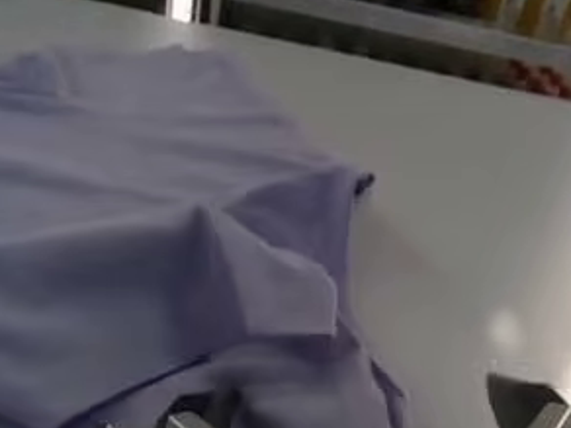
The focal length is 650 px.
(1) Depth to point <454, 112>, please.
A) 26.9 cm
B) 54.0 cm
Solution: B
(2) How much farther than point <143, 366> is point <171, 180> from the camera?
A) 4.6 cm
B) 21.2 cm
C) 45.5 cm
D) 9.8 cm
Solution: D
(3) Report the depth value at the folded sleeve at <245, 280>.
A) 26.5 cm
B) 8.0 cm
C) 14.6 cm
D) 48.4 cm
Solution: A
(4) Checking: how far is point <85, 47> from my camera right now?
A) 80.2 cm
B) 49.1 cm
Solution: B
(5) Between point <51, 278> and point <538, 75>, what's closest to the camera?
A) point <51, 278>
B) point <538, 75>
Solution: A
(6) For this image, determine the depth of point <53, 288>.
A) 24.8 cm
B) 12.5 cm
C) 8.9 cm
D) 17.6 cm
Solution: A
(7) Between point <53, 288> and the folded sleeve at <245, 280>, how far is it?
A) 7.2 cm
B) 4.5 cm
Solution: A
